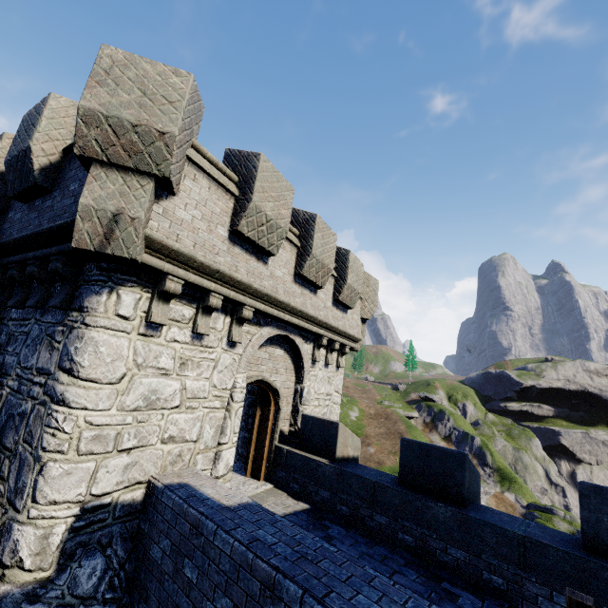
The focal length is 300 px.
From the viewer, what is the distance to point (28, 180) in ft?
18.3

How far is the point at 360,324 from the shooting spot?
504 inches

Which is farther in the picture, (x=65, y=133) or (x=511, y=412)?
(x=511, y=412)

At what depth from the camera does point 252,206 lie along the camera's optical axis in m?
6.23

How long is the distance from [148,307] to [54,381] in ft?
5.65

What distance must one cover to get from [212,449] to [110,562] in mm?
2291

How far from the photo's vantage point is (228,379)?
6.96m

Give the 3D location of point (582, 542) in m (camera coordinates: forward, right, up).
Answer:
(4.75, 4.35, -3.73)

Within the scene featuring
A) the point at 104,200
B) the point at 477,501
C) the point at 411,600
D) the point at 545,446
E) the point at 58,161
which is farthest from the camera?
the point at 545,446

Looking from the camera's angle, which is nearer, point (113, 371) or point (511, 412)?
point (113, 371)

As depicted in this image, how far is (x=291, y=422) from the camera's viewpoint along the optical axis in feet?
31.3

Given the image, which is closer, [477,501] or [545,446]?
[477,501]

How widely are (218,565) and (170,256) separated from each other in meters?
4.49

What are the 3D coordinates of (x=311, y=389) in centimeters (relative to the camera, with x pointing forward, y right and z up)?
(1020, 24, -285)

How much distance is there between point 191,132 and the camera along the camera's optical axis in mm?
5418

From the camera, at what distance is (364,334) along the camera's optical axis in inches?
507

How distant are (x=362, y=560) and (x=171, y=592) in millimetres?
3238

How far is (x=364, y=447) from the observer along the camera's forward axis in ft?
128

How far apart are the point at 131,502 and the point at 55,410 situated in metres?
1.99

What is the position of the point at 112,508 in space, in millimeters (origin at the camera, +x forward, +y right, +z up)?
(4812, -3030, -3241)

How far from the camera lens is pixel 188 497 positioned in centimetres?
470

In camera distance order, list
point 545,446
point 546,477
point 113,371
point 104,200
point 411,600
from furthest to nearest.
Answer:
point 545,446, point 546,477, point 113,371, point 104,200, point 411,600

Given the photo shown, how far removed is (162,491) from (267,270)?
4.81 meters
